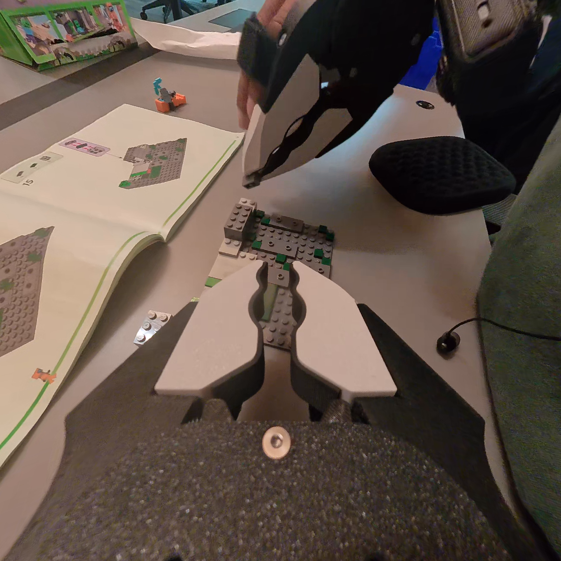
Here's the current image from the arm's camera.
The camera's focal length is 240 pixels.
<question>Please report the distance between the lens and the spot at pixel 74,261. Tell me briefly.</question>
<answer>Relative to the camera, the spot at pixel 74,261 sits at a depth of 16 cm.</answer>
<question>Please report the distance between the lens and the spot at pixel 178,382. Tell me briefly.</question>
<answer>Relative to the camera, the spot at pixel 178,382 sits at a depth of 6 cm.</answer>
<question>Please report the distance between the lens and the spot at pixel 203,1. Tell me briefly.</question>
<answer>Relative to the camera, the spot at pixel 203,1 sits at a depth of 322 cm.</answer>
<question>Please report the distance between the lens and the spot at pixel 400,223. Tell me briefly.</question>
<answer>Relative to the camera, the spot at pixel 400,223 sits at a depth of 26 cm.</answer>
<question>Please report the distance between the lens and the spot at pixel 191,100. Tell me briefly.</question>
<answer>Relative to the camera, the spot at pixel 191,100 sits at a depth of 36 cm.</answer>
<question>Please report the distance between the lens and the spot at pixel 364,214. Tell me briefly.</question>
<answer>Relative to the camera, the spot at pixel 364,214 sits at a depth of 26 cm.</answer>
